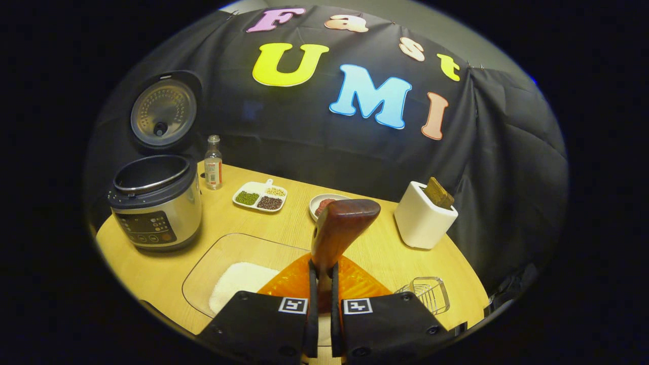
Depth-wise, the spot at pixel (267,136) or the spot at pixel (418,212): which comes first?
the spot at pixel (418,212)
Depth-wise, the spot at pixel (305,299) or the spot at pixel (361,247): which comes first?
the spot at pixel (305,299)
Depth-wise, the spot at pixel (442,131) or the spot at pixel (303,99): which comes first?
the spot at pixel (303,99)
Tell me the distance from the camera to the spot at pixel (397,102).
0.672 meters
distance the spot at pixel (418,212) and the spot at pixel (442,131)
0.709 meters
